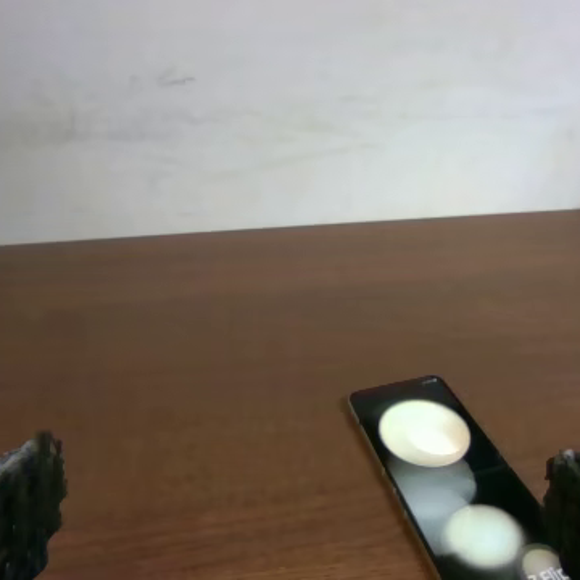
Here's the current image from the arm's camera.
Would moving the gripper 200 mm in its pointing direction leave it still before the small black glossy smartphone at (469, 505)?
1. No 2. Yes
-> 1
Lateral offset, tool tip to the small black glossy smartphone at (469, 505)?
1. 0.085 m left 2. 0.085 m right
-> 2
